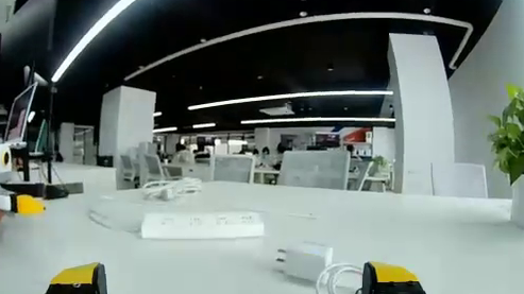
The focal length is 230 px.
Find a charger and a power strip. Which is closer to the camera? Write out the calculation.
Charger: pixel (304, 260), depth: about 22.3 cm
Power strip: pixel (202, 225), depth: about 37.1 cm
Depths: 22.3 < 37.1
Closer: charger
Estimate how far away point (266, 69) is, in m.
3.852
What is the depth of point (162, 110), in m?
5.333
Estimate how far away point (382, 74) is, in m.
3.180
